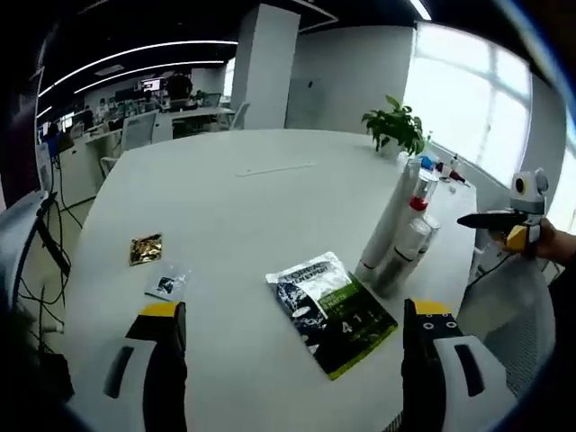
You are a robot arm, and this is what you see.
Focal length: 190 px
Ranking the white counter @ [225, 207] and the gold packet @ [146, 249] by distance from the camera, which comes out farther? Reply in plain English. It's the white counter.
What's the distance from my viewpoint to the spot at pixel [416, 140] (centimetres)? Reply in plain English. Depth: 80.3 cm.
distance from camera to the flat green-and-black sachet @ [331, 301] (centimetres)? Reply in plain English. 22.6 cm or so.
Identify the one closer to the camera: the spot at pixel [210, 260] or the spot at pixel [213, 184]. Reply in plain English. the spot at pixel [210, 260]
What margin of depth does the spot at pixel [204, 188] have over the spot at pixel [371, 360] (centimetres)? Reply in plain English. Depth difference is 26.5 cm.
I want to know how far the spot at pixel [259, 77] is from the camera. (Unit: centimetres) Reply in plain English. That's 227.5 cm.
